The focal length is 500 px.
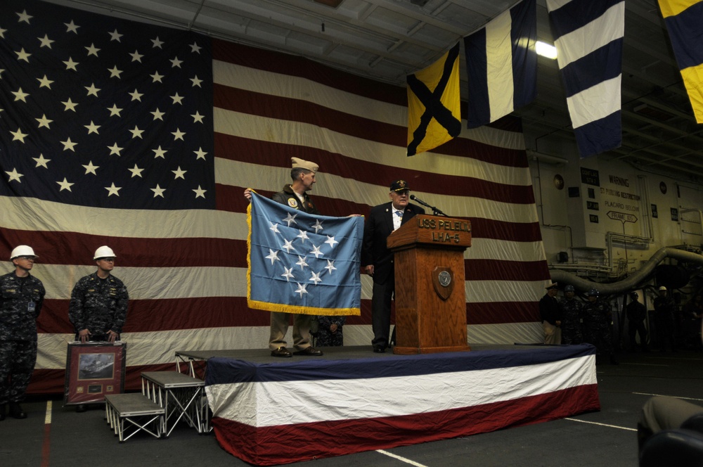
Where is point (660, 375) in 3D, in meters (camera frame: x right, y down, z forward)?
(4.33, 1.99, 6.94)

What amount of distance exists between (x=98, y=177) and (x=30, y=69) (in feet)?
4.61

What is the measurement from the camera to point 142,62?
631 cm

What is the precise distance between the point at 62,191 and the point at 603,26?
19.9 ft

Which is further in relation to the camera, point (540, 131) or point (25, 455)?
point (540, 131)

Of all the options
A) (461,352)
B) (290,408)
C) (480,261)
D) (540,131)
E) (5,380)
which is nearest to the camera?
(290,408)

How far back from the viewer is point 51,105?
568 centimetres

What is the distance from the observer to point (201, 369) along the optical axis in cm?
614

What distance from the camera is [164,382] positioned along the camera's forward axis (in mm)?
3480

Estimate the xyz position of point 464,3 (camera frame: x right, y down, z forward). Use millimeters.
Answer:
(1557, -3177, 6836)

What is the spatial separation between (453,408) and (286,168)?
182 inches

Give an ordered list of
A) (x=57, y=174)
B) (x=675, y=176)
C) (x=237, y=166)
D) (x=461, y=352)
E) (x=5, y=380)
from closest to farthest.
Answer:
(x=461, y=352) < (x=5, y=380) < (x=57, y=174) < (x=237, y=166) < (x=675, y=176)

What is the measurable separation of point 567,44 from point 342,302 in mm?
3791

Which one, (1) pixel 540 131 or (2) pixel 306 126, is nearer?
(2) pixel 306 126

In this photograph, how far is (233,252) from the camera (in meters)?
6.44

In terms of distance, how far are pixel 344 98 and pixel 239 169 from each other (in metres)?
2.23

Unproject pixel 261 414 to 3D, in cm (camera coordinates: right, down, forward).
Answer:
(-49, 98, 267)

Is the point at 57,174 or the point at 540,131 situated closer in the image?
the point at 57,174

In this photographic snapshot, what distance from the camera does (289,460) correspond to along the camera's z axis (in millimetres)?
2713

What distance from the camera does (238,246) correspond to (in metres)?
6.50

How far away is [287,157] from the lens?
7082 millimetres

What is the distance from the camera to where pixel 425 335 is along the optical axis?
11.2 ft

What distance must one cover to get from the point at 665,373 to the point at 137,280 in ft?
23.9
